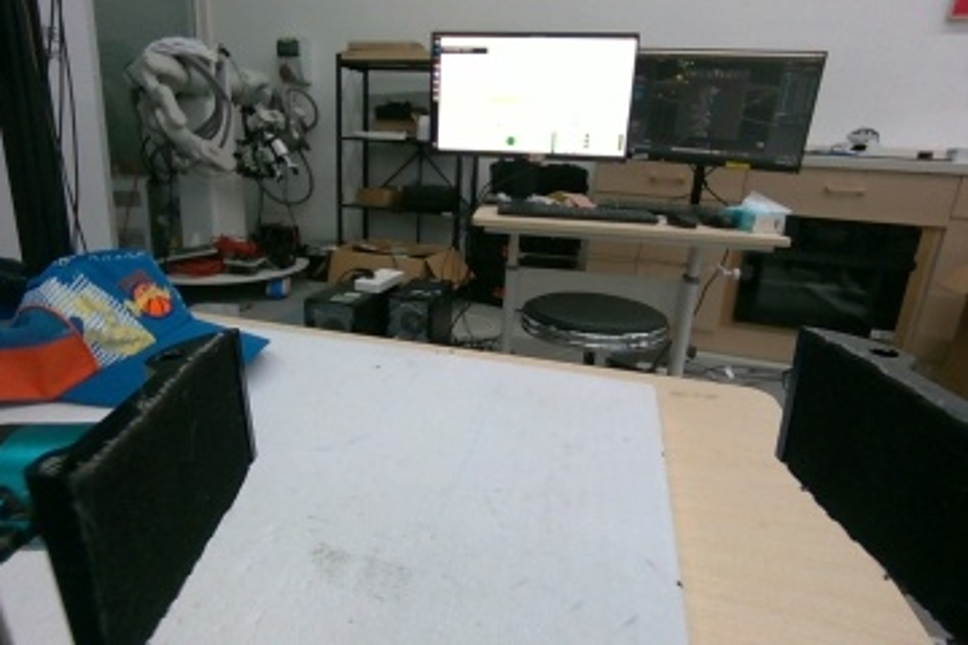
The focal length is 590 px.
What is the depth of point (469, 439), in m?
0.404
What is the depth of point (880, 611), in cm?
28.3
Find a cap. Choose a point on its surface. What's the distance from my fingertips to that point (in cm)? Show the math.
Where the fingertips would meet: at (497, 366), depth ≈ 11.2 cm
Cap: at (84, 334), depth ≈ 42.3 cm
Ahead = object depth - fingertip depth = 42.3 - 11.2 = 31.1 cm
Right of the fingertips ≈ -27.6 cm
Down from the fingertips ≈ 0.0 cm
Straight-line distance = √(ahead² + right² + down²) = √(31.1² + (-27.6)² + 0.0²) = 41.6 cm
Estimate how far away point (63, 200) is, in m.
1.402
